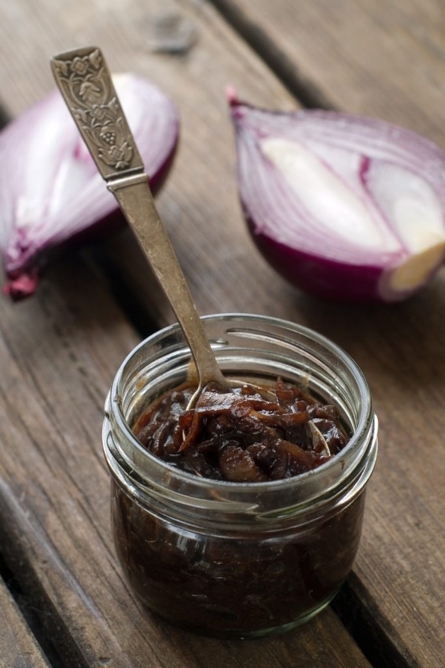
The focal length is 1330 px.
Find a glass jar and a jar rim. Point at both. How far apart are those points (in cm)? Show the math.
Glass jar: pixel (239, 522), depth ≈ 33.3 cm
Jar rim: pixel (247, 487), depth ≈ 32.6 cm
Difference in the image plane ≈ 1.0 cm
Depth difference = 33.3 - 32.6 = 0.7 cm
Distance = √(difference in the image plane² + depth difference²) = √(1.0² + 0.7²) = 1.2 cm
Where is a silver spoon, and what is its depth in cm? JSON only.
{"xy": [131, 191], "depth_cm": 37.2}
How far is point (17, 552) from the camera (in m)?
0.40
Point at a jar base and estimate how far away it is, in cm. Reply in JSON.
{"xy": [249, 634], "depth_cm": 36.2}
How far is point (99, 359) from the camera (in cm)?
46.1
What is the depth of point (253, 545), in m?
0.34
